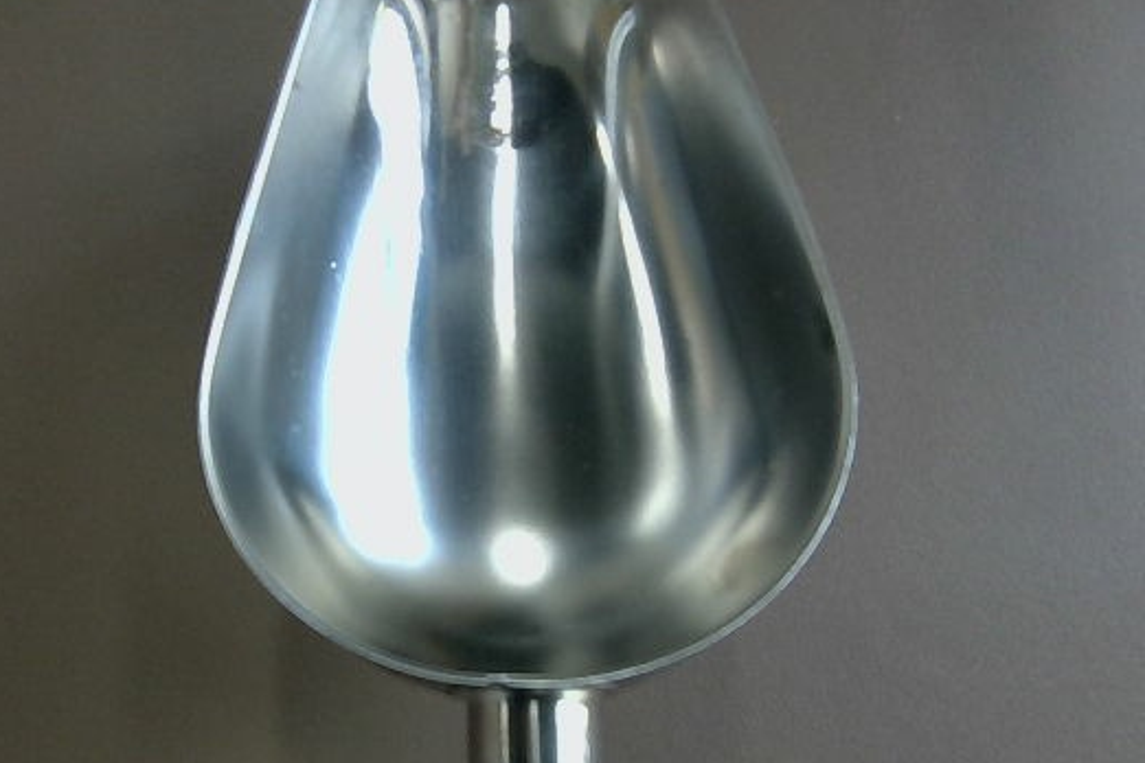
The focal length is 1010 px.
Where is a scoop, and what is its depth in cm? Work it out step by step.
Location: (527, 397)
Edges: (216, 502), (836, 502)
Size in pixels = 836 − 216 = 620 px
Physical size ≈ 8.2 cm
Depth = focal length × physical size ÷ size in pixels = 1010 × 8.2 ÷ 620 = 13.4 cm
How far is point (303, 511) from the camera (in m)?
0.132
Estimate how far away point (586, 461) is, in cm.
13.9
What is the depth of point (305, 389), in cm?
13.9
